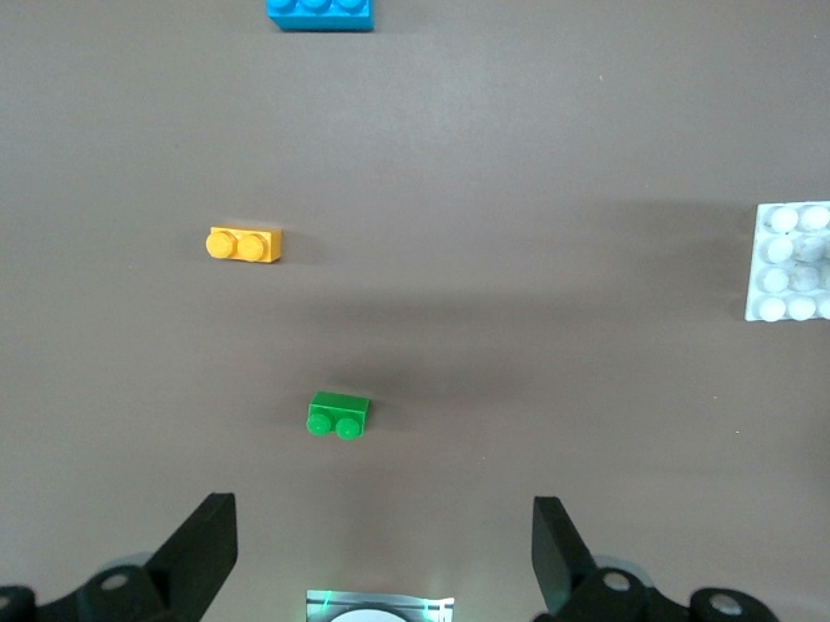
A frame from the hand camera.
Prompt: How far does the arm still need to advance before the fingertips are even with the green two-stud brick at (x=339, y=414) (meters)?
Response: 0.373

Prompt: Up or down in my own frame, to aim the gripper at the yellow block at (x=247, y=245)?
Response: up

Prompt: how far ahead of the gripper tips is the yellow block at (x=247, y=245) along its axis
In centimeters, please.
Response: 34.8

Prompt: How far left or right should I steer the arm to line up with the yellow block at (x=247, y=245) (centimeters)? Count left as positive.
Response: 16.2

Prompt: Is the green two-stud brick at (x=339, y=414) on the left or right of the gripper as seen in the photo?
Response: left

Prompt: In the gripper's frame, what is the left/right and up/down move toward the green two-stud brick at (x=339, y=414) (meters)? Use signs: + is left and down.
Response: (0.077, 0.076)

